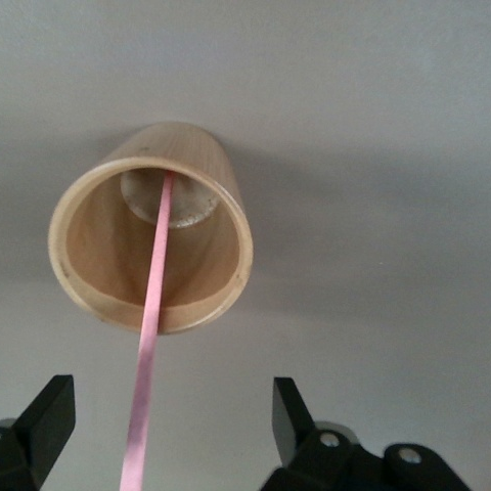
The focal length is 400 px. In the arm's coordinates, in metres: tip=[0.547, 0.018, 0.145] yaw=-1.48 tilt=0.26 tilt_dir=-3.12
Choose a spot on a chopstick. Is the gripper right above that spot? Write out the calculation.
Chopstick: at (151, 338)
Where the gripper would land: (190, 255)
Offset right in the picture ≈ -0.011 m
Offset up in the picture ≈ 0.018 m (as if seen from straight overhead; perspective puts the point's pixel below the landing spot)
Picture right, in the arm's axes = (cos(yaw), sin(yaw)) = (cos(-1.48), sin(-1.48)) = (0.091, -0.996)
Picture up, in the arm's axes = (-sin(yaw), cos(yaw)) = (0.996, 0.091)
Move = offset right * picture right + offset up * picture up = -0.011 * (0.091, -0.996) + 0.018 * (0.996, 0.091) = (0.017, 0.013) m
Target = tip + move = (0.547, 0.018) + (0.017, 0.013) = (0.564, 0.031) m
Length of the move = sqrt(0.017^2 + 0.013^2) = 0.021 m
Lined up (within 0.02 m)? 0.021 >= 0.02, so no
